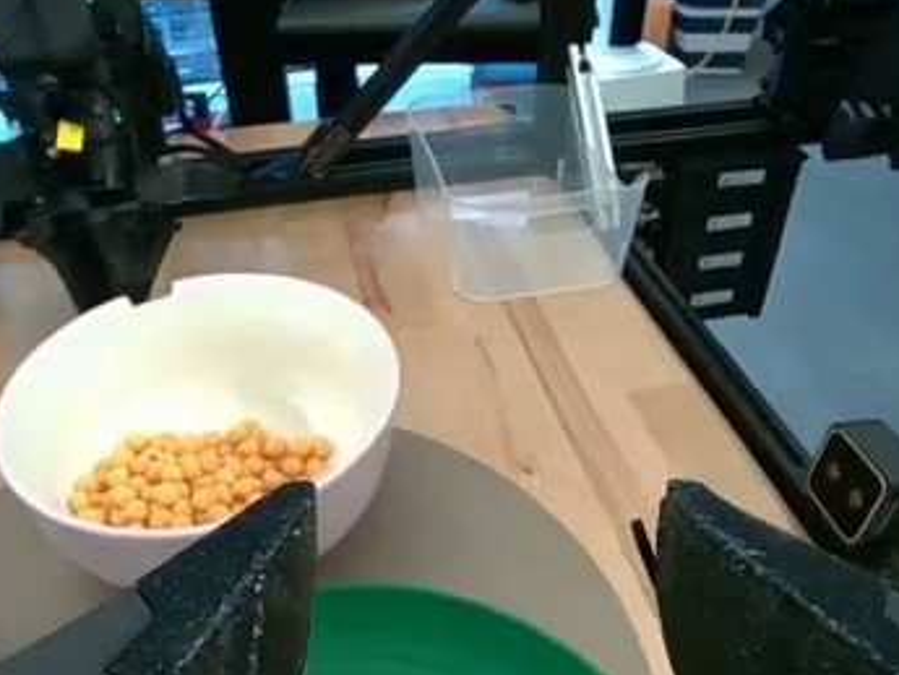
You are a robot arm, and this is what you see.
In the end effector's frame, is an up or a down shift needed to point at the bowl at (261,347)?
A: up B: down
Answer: B
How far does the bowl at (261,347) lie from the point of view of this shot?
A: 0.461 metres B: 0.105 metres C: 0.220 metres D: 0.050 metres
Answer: A
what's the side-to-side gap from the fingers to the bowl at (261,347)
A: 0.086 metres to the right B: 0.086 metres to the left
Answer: B
